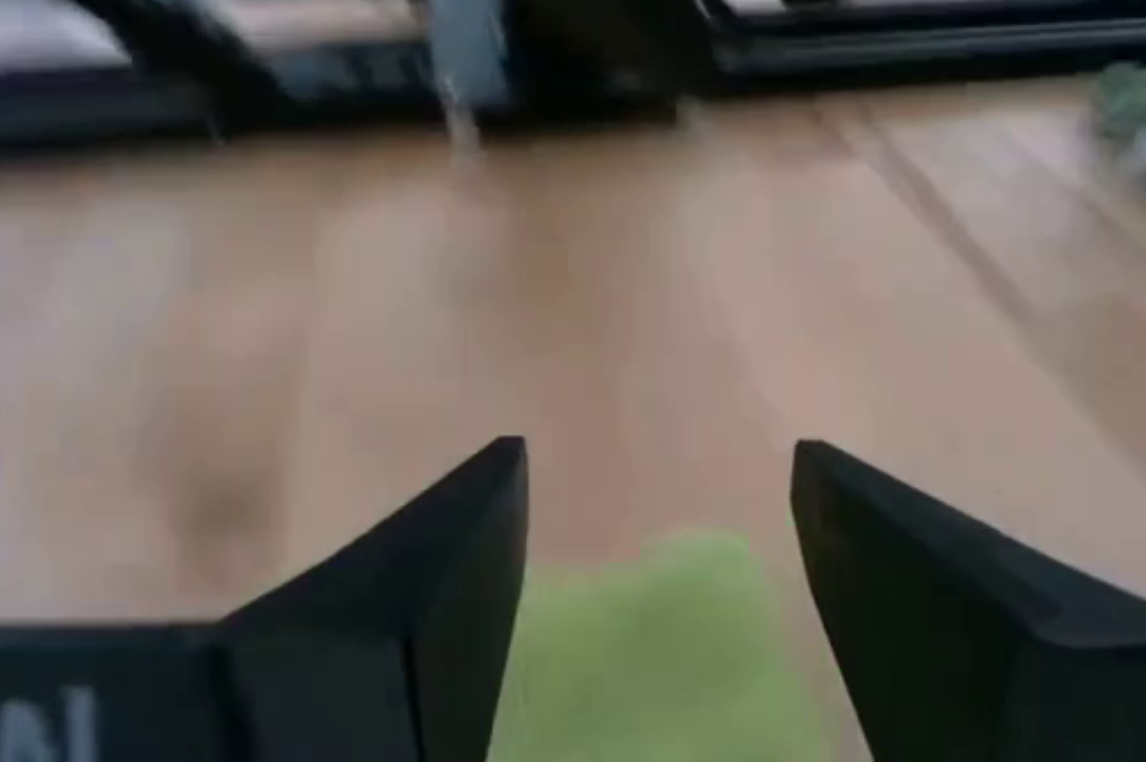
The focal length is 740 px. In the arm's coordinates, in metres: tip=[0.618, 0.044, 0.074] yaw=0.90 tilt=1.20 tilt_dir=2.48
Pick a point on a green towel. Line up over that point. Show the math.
Green towel: at (652, 672)
Where the gripper would land: (659, 704)
Error right in the image ≈ -0.001 m
Error up in the image ≈ 0.007 m
Image right, in the arm's axes = (cos(yaw), sin(yaw)) = (cos(0.90), sin(0.90)) = (0.622, 0.783)
Image up, in the arm's axes = (-sin(yaw), cos(yaw)) = (-0.783, 0.622)
Move = error right · image right + error up · image up = -0.001 · (0.622, 0.783) + 0.007 · (-0.783, 0.622) = (-0.006, 0.004) m
New position = tip + move = (0.618, 0.044) + (-0.006, 0.004) = (0.612, 0.048) m
Distance to move = √((-0.006)² + 0.004²) = 0.007 m
Lined up before moving (within 0.02 m)? 0.007 < 0.02, so yes
